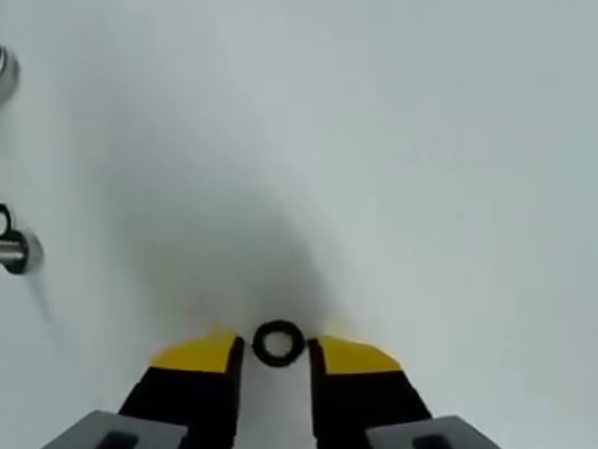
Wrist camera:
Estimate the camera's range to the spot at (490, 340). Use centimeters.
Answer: 14.0
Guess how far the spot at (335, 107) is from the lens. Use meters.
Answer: 0.139
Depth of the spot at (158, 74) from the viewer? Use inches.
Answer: 5.2
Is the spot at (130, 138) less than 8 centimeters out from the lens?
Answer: no
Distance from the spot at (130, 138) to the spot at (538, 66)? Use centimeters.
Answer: 22.1
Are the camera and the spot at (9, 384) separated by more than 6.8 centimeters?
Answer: yes
